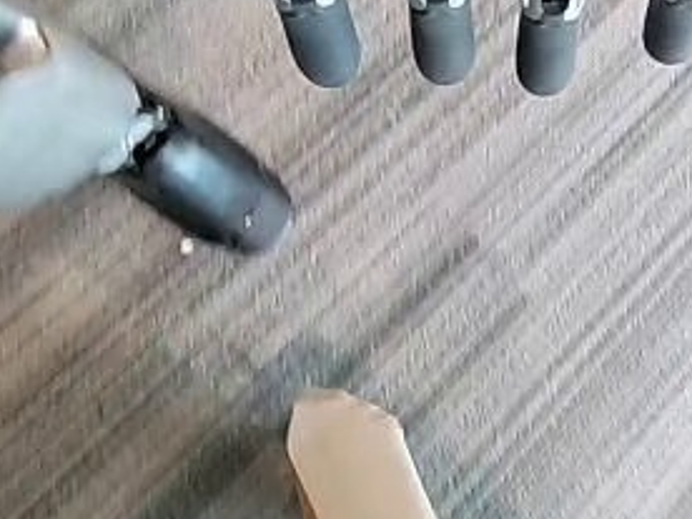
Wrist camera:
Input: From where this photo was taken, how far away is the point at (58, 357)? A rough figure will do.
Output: The point at (58, 357) appears at a camera distance of 59cm.
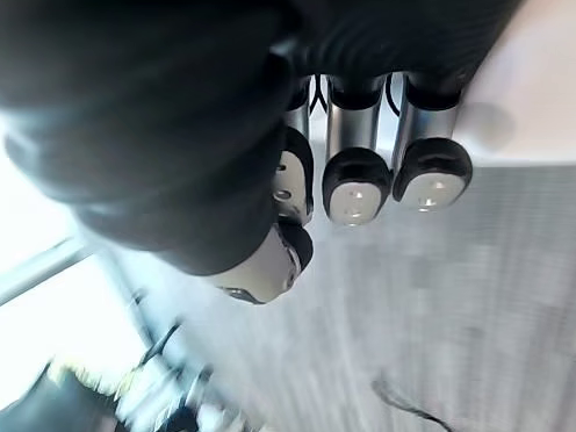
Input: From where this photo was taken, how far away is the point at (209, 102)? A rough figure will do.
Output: The point at (209, 102) appears at a camera distance of 6cm.
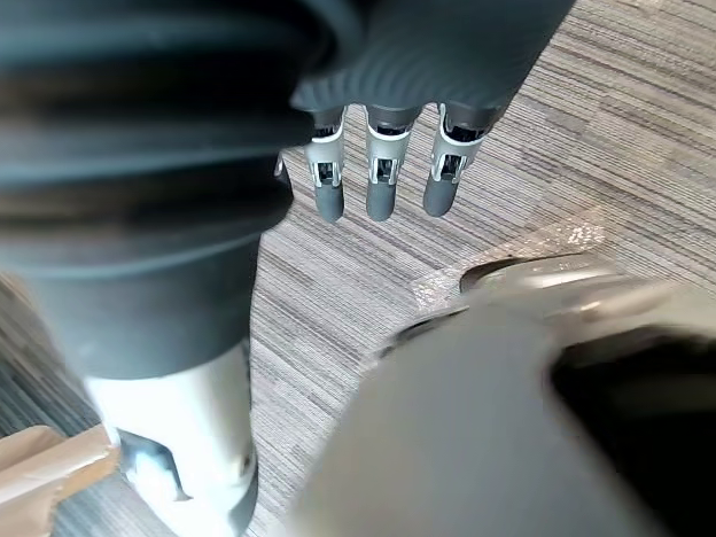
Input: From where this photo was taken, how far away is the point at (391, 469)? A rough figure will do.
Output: The point at (391, 469) appears at a camera distance of 11cm.
